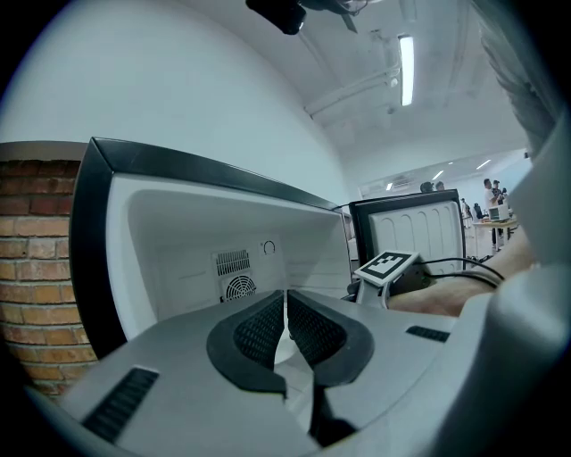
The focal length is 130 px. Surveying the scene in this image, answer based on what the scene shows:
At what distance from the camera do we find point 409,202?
0.285 meters

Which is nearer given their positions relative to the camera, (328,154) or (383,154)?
(328,154)

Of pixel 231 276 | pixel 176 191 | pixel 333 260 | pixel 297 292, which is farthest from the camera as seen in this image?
pixel 333 260

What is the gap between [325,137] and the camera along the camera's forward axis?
1905 mm

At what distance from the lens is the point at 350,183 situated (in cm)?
269.0

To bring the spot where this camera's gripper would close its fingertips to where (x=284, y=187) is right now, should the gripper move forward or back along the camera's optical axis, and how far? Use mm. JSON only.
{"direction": "forward", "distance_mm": 33}

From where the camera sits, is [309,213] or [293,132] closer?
[309,213]

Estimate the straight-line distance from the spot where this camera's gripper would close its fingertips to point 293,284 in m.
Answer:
0.331

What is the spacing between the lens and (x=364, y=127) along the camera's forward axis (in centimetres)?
215.0

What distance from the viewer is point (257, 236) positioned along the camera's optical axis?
0.373m

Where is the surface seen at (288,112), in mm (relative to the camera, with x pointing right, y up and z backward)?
(31, 1005, -959)

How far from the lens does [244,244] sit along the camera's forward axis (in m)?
0.339

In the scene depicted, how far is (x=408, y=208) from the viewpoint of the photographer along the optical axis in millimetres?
286

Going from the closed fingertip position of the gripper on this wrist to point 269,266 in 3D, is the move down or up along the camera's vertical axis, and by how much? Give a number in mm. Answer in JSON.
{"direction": "down", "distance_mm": 62}

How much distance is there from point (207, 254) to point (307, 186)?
84.6 cm

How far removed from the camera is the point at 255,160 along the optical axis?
547 mm

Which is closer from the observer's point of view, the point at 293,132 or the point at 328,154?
the point at 293,132

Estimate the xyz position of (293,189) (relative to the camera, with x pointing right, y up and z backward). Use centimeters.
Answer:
(1.0, 4.5, -15.7)

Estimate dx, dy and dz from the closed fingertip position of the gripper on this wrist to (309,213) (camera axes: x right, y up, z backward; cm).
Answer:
(3.0, 7.5, -10.0)

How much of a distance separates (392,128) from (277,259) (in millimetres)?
3606

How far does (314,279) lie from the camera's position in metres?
0.368

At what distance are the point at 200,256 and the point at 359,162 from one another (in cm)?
325.4

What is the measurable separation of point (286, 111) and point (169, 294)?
1.355 m

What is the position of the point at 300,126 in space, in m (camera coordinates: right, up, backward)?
(0.144, 0.960, -1.097)

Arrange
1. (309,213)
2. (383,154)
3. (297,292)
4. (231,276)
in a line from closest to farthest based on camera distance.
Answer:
(297,292), (309,213), (231,276), (383,154)

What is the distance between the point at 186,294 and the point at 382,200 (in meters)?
0.489

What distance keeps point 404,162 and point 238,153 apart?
3217 mm
